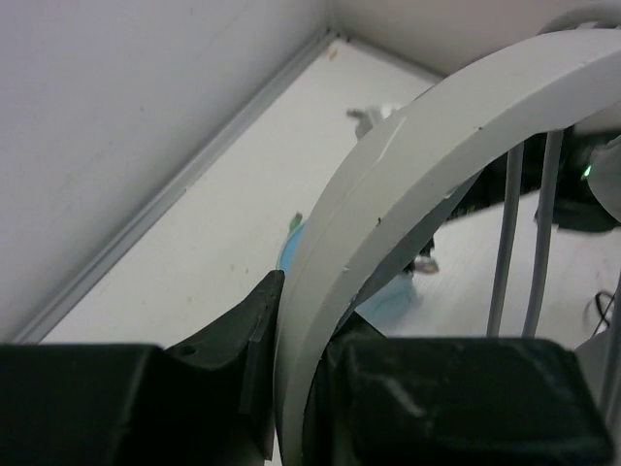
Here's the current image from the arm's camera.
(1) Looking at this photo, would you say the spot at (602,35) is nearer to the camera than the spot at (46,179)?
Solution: Yes.
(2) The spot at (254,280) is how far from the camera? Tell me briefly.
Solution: About 64.4 centimetres from the camera.
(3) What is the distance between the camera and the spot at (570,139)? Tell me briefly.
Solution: The depth is 32.0 centimetres.
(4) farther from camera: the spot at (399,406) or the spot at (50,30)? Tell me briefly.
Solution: The farther one is the spot at (50,30).
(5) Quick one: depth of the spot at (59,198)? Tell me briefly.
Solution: Close to 61.3 centimetres.
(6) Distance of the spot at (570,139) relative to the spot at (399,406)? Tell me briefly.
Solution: 37.1 centimetres
